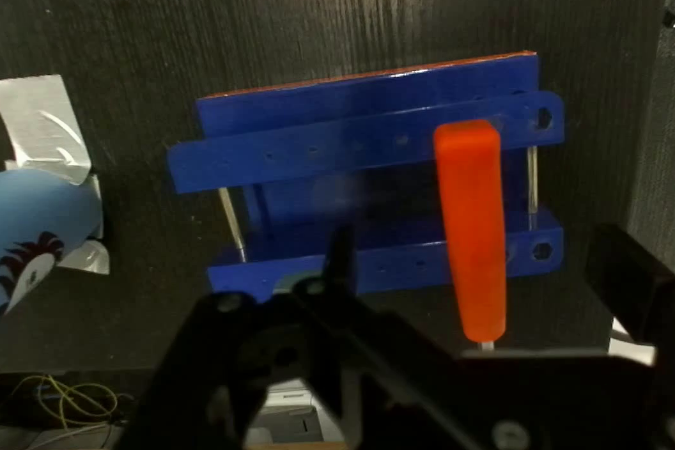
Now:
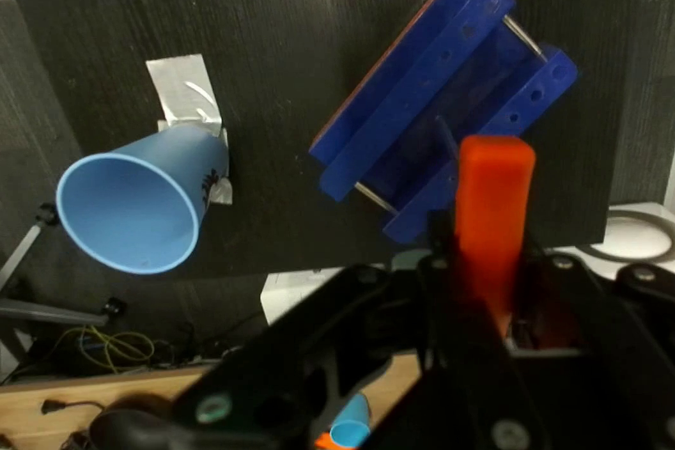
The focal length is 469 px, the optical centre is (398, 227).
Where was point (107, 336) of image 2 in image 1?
[65, 387]
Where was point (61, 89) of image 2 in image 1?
out of view
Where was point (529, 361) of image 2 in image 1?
on the gripper
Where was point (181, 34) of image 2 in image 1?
[33, 48]
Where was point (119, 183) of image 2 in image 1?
out of view
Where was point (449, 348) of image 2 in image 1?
on the gripper
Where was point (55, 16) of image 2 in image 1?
out of view
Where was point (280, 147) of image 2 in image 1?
[170, 202]
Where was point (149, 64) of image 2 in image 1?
out of view
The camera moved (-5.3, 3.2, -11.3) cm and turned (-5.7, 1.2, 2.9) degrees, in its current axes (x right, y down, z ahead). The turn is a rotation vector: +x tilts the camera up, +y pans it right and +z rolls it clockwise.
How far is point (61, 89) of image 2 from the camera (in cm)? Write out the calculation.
In image 1: out of view, so can't triangulate
Estimated depth ≈ 38.6 cm
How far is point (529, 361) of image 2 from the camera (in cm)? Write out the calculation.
In image 1: it moves with the camera, so can't triangulate
Estimated depth ≈ 9.3 cm
